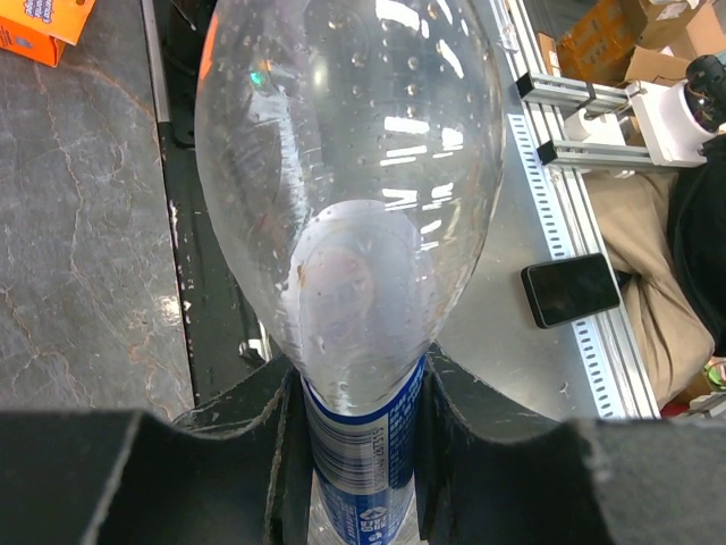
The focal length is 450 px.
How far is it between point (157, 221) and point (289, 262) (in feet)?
1.161

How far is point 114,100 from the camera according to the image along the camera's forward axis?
1.286 feet

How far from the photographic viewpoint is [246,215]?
75 mm

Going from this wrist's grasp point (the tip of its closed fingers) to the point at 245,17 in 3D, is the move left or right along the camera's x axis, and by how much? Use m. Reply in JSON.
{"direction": "left", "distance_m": 0.017}

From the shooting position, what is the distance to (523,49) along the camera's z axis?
714mm

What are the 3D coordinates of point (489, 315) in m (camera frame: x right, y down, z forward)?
(0.140, 0.048, 0.522)

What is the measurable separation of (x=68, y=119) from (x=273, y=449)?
0.414 m

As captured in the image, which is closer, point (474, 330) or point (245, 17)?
point (245, 17)

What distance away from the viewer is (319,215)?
0.231 ft

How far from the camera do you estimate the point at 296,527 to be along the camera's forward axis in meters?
0.095

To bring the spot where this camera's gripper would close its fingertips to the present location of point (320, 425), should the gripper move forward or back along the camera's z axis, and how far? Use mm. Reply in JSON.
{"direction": "back", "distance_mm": 58}

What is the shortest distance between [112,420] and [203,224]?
392 millimetres

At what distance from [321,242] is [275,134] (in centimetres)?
1.8

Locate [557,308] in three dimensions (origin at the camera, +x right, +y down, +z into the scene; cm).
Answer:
(23.8, 4.4, 56.3)

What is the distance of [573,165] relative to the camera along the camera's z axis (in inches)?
26.54

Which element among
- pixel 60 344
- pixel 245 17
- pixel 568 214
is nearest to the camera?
pixel 245 17

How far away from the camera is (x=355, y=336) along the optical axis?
2.90 inches

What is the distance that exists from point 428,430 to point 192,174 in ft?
1.225

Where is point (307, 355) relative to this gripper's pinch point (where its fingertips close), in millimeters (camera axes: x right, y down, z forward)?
(-9, -5, -72)

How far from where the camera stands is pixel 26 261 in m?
0.329

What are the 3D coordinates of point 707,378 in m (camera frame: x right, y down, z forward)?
(0.604, 0.188, 0.787)

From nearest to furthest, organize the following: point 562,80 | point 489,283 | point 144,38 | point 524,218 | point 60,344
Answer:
point 60,344 → point 144,38 → point 489,283 → point 524,218 → point 562,80

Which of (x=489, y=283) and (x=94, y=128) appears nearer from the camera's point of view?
(x=94, y=128)

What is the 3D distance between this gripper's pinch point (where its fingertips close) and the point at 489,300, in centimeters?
40.5

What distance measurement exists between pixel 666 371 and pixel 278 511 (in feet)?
2.774

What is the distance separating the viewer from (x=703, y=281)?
779 mm

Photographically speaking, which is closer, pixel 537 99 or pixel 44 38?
pixel 44 38
